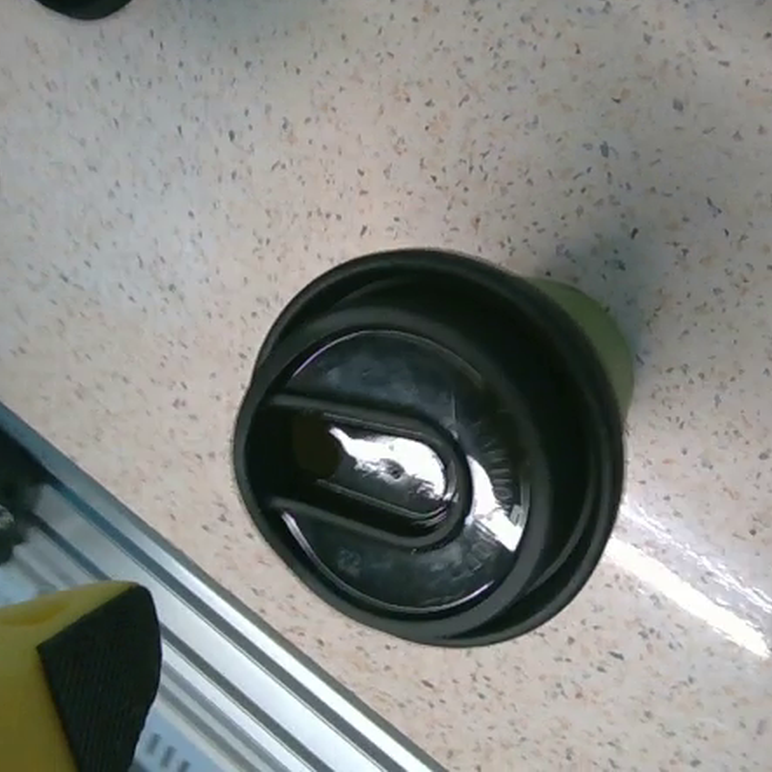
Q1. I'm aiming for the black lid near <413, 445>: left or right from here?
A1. Left.

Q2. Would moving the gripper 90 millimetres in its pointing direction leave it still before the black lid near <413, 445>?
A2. No.

